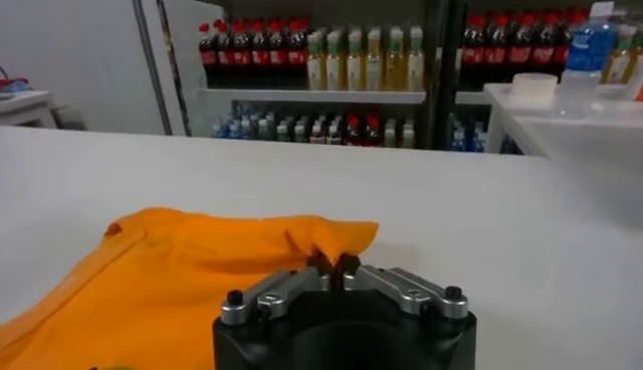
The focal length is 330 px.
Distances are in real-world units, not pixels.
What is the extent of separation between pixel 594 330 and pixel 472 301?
0.266 ft

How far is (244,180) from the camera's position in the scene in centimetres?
45.7

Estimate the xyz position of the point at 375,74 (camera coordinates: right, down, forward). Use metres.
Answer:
(0.176, -0.399, 1.167)

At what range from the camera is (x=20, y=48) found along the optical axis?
2.078 m

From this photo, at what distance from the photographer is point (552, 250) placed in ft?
1.025

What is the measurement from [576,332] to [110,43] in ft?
7.993

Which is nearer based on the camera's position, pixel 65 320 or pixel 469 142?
pixel 65 320

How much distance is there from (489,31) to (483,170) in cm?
83.3

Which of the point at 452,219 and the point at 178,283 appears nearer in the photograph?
the point at 178,283

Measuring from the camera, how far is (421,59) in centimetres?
111.9

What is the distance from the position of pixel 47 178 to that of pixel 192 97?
36.65 inches

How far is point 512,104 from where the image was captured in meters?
0.776

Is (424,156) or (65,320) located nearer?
(65,320)

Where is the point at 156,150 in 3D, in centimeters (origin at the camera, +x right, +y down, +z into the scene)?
(-28.8, -6.5, 56.5)

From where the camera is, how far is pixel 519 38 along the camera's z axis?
1.046 m

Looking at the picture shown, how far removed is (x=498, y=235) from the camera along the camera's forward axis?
0.335 m

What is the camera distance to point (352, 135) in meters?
1.267

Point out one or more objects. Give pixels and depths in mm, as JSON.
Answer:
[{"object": "cloth", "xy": [201, 271], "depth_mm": 273}]
